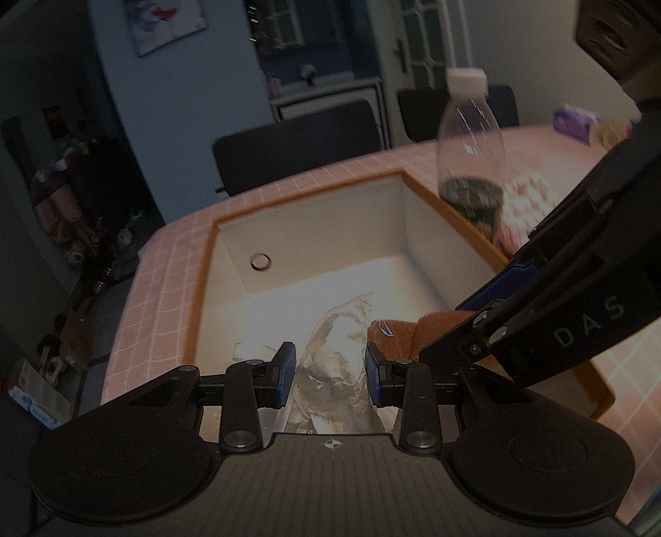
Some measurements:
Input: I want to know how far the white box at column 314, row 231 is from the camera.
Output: 13.3 inches
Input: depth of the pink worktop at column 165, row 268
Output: 18.6 inches
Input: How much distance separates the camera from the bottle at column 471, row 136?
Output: 8.1 inches
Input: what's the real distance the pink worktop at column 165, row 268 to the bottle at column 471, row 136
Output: 19.1 inches
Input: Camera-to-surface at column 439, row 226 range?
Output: 10.7 inches
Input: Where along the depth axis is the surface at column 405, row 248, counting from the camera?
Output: 14.5 inches
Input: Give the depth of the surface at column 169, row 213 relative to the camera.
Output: 69.0 inches
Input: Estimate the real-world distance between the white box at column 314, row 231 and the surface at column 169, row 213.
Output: 70.3 inches
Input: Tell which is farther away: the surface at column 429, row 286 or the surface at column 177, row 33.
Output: The surface at column 177, row 33
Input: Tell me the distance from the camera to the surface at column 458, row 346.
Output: 4.6 inches
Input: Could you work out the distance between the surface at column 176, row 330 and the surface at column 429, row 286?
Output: 12.1 inches
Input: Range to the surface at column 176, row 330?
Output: 13.6 inches
